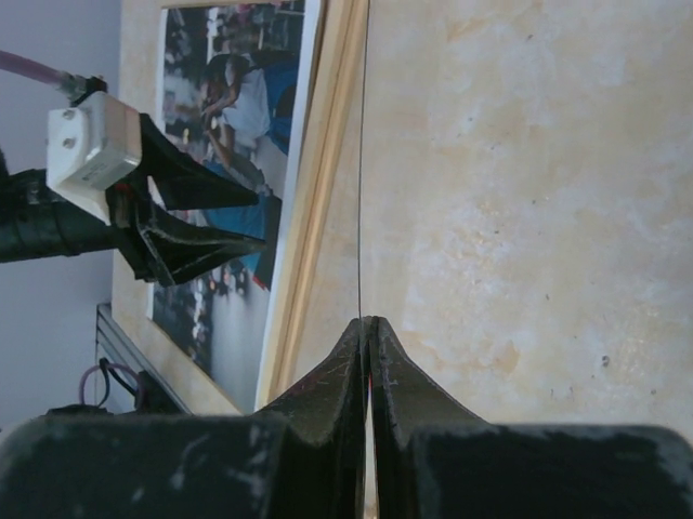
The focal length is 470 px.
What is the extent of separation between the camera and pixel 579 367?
243mm

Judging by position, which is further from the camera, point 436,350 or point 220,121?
point 220,121

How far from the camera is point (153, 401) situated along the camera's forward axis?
0.660m

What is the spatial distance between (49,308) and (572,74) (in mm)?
852

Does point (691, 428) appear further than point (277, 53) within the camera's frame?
No

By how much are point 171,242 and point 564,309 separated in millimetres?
261

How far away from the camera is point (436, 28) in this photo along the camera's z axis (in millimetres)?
295

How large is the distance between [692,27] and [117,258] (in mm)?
779

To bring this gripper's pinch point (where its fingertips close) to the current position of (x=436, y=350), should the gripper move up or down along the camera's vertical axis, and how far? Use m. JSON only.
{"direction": "down", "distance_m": 0.041}

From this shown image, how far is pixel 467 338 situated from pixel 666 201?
139 millimetres

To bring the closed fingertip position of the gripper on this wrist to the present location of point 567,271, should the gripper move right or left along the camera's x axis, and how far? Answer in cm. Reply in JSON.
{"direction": "right", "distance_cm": 11.2}

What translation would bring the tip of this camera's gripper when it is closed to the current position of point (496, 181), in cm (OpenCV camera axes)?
(8.1, -6.8, 12.4)

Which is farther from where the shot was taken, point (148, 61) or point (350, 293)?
point (148, 61)

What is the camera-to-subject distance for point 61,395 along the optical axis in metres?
0.862

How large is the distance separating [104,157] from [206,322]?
1.039 ft

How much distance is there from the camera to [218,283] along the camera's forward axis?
0.523 meters

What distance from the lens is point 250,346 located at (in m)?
0.481

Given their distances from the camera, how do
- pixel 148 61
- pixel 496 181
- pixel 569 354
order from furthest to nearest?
1. pixel 148 61
2. pixel 496 181
3. pixel 569 354

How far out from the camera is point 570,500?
2.9 cm

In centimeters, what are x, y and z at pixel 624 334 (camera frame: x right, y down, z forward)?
(14.1, 3.8, 22.6)

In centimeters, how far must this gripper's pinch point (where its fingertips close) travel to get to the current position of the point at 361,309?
21.9

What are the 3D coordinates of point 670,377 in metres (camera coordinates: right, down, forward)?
(0.156, 0.057, 0.211)

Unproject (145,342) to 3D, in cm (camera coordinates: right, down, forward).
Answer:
(-29.1, 12.1, 70.1)

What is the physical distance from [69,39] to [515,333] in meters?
0.747

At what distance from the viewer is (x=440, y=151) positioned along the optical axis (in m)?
0.300

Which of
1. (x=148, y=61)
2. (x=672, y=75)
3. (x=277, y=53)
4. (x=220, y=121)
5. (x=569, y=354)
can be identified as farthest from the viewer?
(x=148, y=61)

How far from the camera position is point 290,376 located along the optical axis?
0.438m
